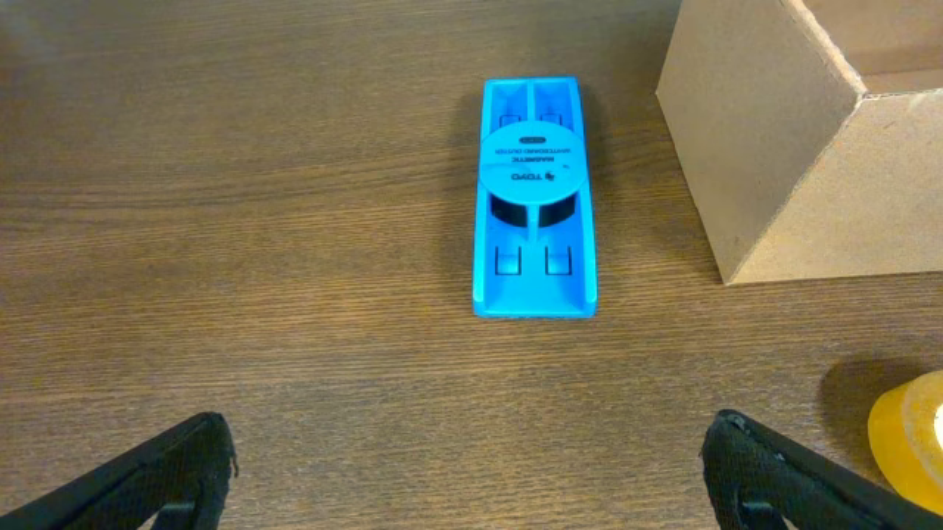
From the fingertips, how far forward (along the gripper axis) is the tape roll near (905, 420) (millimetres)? 52 mm in the pointing direction.
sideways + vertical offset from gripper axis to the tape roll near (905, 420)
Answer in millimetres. Shift 148 mm right and 46 mm down.
